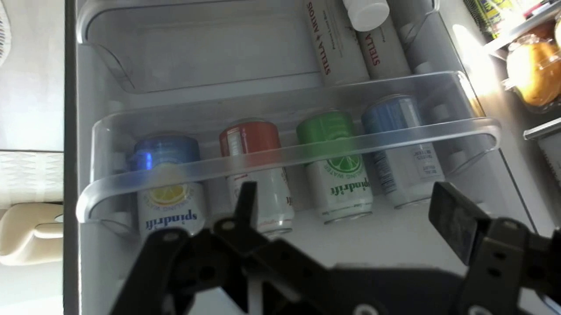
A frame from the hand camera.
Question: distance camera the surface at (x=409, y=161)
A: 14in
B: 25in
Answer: A: 14in

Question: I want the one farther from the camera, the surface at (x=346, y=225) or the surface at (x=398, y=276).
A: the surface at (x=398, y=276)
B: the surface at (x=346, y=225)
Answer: B: the surface at (x=346, y=225)

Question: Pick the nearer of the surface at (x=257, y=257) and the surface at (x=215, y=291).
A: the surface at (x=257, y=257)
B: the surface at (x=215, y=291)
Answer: A: the surface at (x=257, y=257)

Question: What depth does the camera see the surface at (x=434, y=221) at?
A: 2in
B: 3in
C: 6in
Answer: C: 6in

